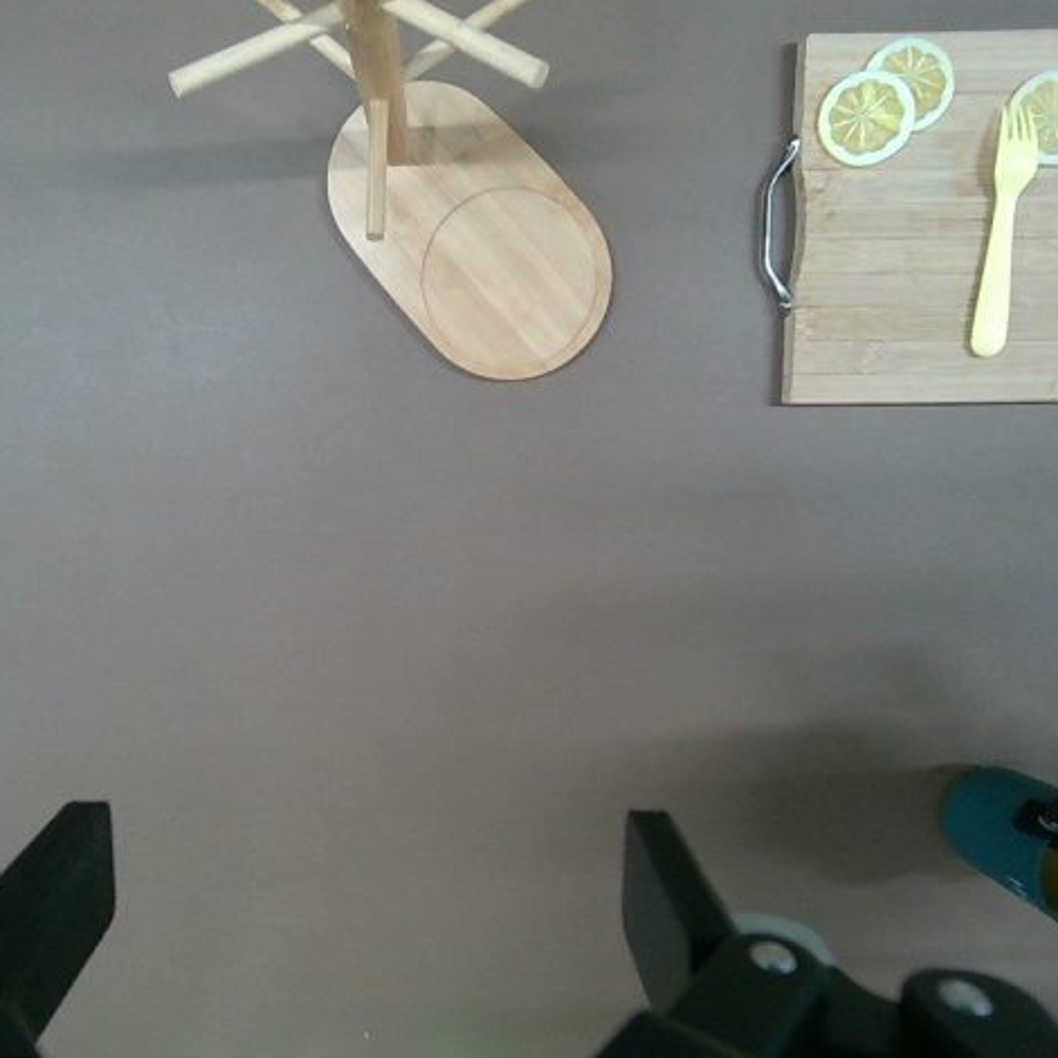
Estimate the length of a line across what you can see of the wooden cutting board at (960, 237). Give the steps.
Actual span: about 23.6 cm
Opposite edges: (960, 34), (960, 400)
Apparent span = 400 - 34 = 366 px
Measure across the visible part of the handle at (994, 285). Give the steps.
Actual span: about 10.4 cm
Opposite edges: (986, 357), (1006, 196)
Apparent span = sqrt((1006 - 986)^2 + (357 - 196)^2) = 162 px
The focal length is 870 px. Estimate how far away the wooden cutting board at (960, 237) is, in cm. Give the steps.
Depth = focal length * actual span / apparent span = 870 * 23.6 / 366 = 56.1 cm
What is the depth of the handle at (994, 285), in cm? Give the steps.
Depth = focal length * actual span / apparent span = 870 * 10.4 / 162 = 55.9 cm
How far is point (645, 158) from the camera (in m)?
0.59
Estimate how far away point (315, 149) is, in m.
0.59
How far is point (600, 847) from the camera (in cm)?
66.0
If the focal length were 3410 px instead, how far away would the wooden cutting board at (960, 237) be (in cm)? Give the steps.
Depth = focal length * actual span / apparent span = 3410 * 23.6 / 366 = 219.9 cm
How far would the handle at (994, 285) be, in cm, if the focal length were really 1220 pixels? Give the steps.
Depth = focal length * actual span / apparent span = 1220 * 10.4 / 162 = 78.3 cm
